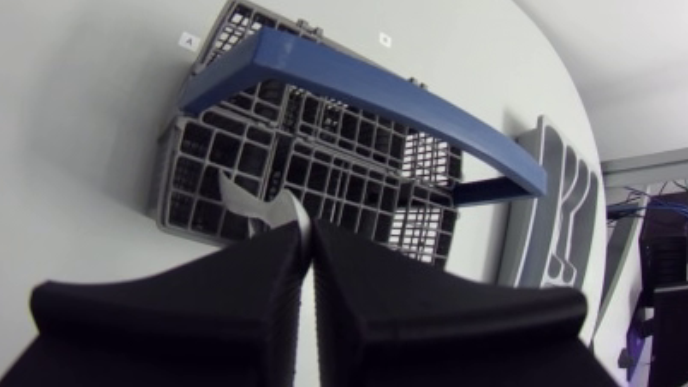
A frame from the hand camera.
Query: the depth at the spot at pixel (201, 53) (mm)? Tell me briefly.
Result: Measured from the camera, the spot at pixel (201, 53) is 201 millimeters away.
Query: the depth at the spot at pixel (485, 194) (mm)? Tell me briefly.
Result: Measured from the camera, the spot at pixel (485, 194) is 277 millimeters away.
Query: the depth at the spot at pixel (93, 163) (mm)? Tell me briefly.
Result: Measured from the camera, the spot at pixel (93, 163) is 263 millimeters away.
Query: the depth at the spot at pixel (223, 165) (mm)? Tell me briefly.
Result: Measured from the camera, the spot at pixel (223, 165) is 209 millimeters away.
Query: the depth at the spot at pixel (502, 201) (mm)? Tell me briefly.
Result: Measured from the camera, the spot at pixel (502, 201) is 265 millimeters away.
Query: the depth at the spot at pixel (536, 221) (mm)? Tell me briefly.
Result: Measured from the camera, the spot at pixel (536, 221) is 580 millimeters away.
